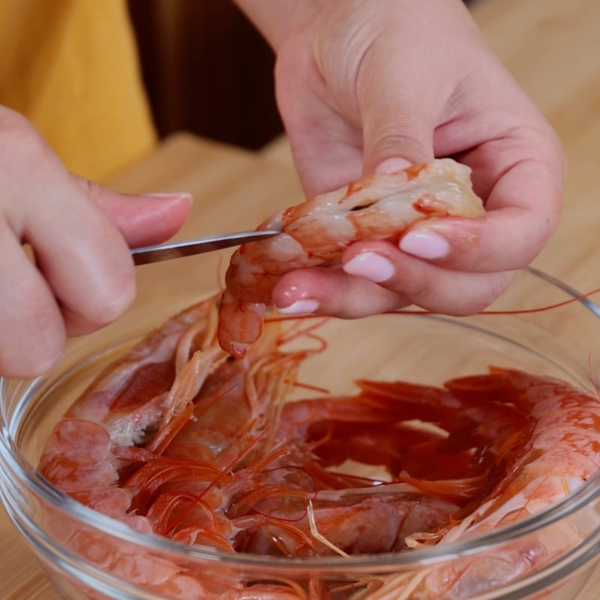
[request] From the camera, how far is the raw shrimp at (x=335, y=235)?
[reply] 41.8 cm
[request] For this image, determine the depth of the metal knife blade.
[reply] 41.1 cm
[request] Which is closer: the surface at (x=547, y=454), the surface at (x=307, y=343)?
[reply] The surface at (x=547, y=454)
